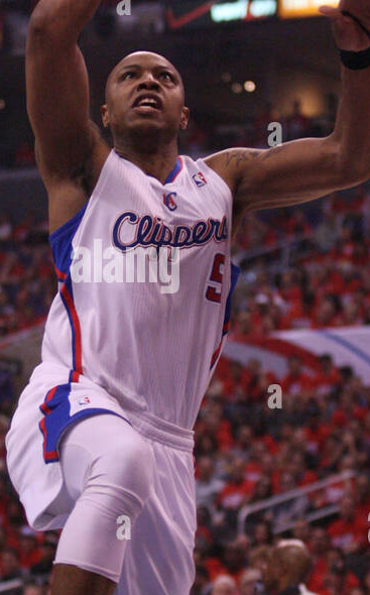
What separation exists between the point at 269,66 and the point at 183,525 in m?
25.7

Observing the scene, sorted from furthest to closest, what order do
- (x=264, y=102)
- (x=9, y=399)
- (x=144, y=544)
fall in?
(x=264, y=102), (x=9, y=399), (x=144, y=544)

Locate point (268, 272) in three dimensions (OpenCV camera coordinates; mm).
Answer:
(1125, -332, 21063)

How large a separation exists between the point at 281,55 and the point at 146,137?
25.3 metres

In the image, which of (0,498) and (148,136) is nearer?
(148,136)

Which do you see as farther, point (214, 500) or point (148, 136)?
point (214, 500)

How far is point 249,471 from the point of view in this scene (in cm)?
1496

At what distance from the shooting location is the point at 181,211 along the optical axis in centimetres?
434

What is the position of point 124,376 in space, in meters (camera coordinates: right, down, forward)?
(-0.16, 0.21, 4.18)

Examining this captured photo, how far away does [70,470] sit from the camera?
393 cm

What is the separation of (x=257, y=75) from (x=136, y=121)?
2560 centimetres

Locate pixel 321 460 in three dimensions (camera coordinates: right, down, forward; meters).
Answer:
(1.28, 1.54, 14.77)

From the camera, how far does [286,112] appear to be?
97.5ft

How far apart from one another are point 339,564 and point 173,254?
330 inches

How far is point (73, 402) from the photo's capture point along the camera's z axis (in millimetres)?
4024

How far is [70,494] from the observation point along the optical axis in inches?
156

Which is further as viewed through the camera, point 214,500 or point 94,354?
point 214,500

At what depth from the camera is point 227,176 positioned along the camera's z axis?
4.64 m

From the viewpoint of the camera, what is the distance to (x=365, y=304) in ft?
59.4

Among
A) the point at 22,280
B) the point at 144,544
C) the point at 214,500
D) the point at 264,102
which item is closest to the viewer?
the point at 144,544

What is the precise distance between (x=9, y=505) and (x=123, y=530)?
11.7 metres

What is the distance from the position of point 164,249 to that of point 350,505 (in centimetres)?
941

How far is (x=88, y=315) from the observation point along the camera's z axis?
4219 millimetres
